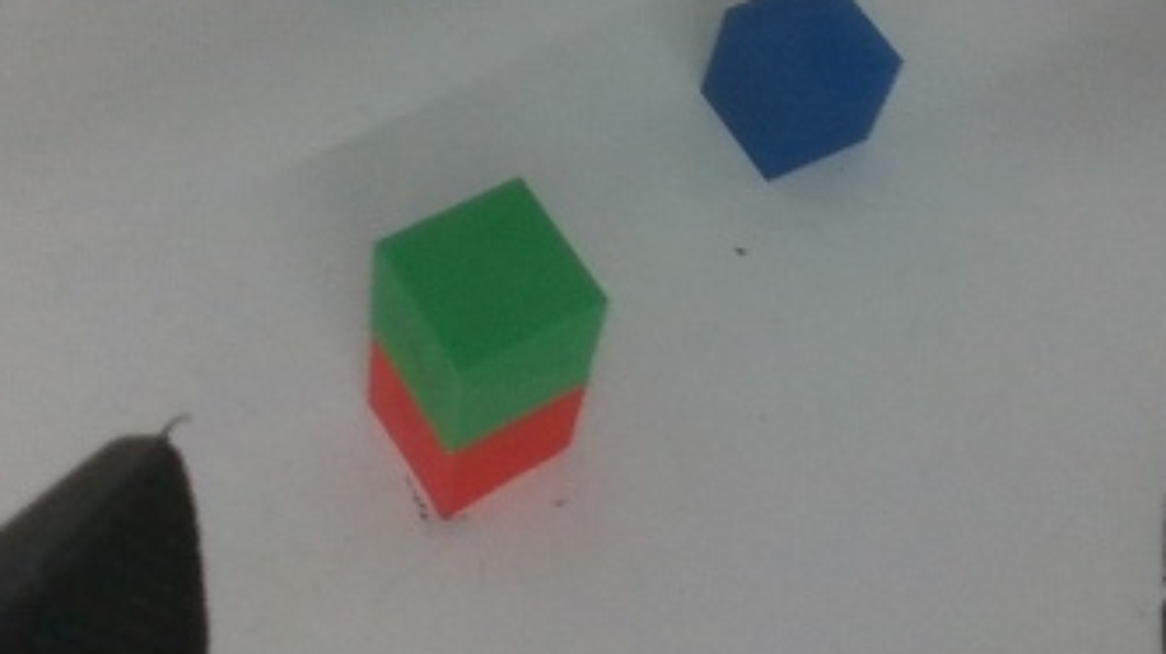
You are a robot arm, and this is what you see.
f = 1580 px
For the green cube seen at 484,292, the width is 6.5 centimeters.
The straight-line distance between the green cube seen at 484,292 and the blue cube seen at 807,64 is 18.2 centimeters.
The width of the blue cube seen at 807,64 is 6.8 centimeters.
